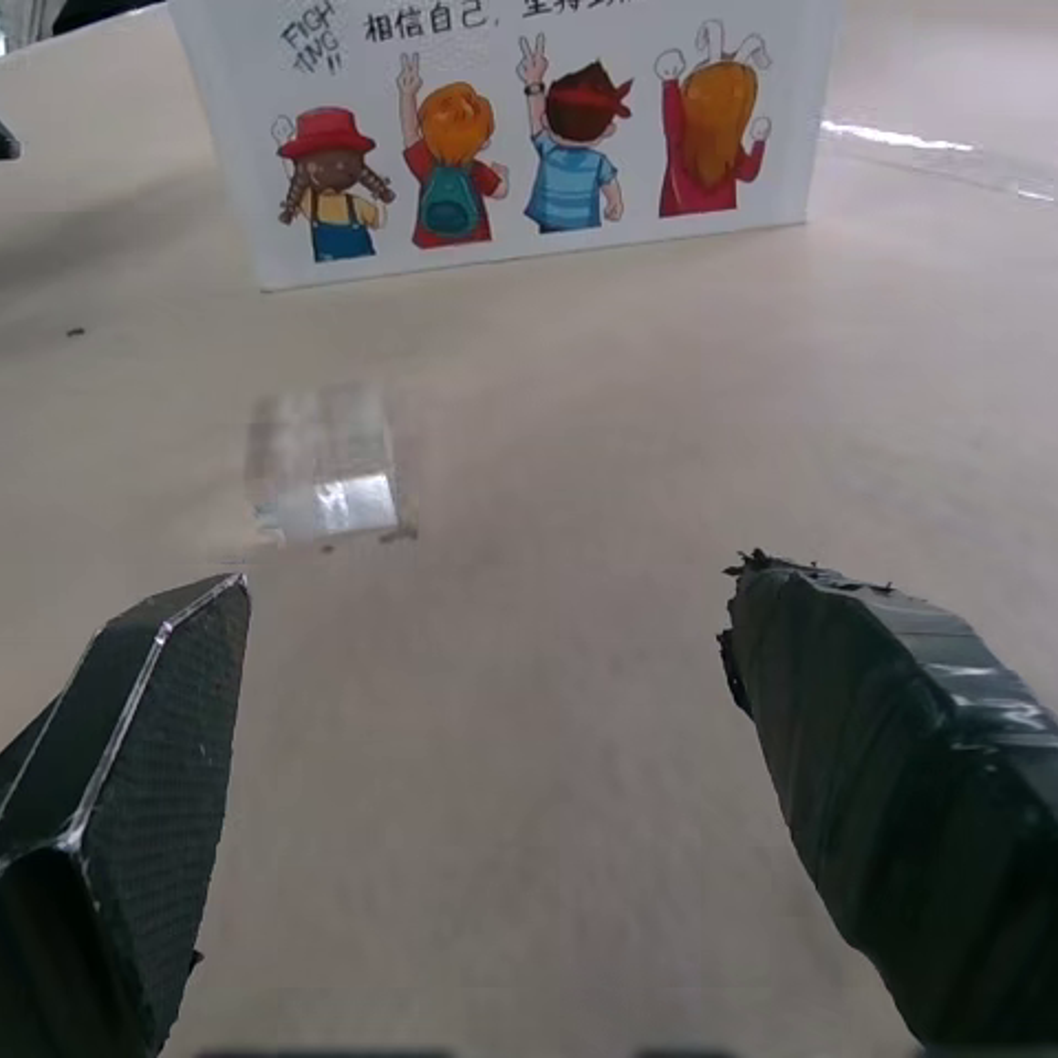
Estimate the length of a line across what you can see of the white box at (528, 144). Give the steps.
Actual size ≈ 16.3 cm
Endpoints: (217, 144), (814, 144)
Size in the image = 814 - 217 = 597 px
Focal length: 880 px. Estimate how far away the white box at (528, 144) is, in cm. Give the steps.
Depth = focal length * actual size / size in the image = 880 * 16.3 / 597 = 24.0 cm
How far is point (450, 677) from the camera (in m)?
0.15
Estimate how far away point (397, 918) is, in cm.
12.6
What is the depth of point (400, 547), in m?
0.18
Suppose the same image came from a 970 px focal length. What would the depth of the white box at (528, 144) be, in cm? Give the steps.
Depth = focal length * actual size / size in the image = 970 * 16.3 / 597 = 26.5 cm
